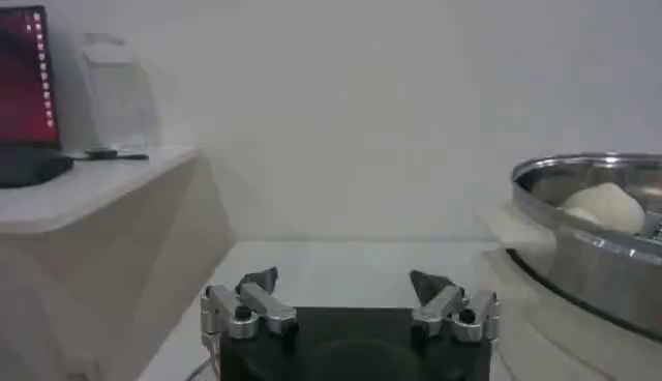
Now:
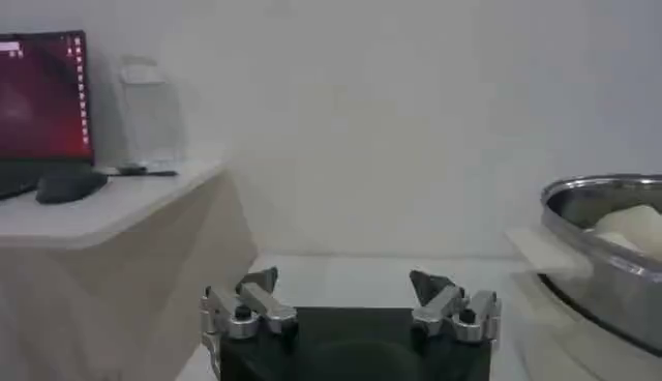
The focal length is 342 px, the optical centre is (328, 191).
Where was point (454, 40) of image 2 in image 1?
[431, 21]
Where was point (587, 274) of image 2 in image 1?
[552, 248]
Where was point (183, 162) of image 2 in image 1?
[155, 146]
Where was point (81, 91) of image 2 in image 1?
[43, 71]
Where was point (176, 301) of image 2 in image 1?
[153, 289]
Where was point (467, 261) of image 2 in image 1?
[443, 243]
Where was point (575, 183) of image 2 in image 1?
[545, 162]
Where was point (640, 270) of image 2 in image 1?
[602, 243]
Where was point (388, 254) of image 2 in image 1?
[366, 237]
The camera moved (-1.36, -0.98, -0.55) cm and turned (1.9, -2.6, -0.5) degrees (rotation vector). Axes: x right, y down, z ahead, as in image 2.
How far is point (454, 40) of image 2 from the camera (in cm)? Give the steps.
Match in image 1: (431, 21)
Lens distortion: small
Corrected for the turn = (431, 21) rotated by (-1.9, 2.6, 0.5) degrees = (448, 33)
Disparity in y = 33 - 40 = -7 px, too small to triangulate
Depth ≈ 57.3 cm
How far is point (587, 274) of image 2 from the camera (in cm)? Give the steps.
Match in image 1: (552, 248)
Lens distortion: small
Corrected for the turn = (552, 248) rotated by (-1.9, 2.6, 0.5) degrees = (576, 264)
Disparity in x = 576 - 587 = -11 px
Pixels from centre = 576 - 328 = 248 px
Depth = (focal length * move right - pixels from centre * move ahead) / disparity = (342 * (-1.36) - 248 * (-0.55)) / (-11) = (-465.12 - (-136.4)) / (-11) = -328.72 / (-11) = 29.9 cm
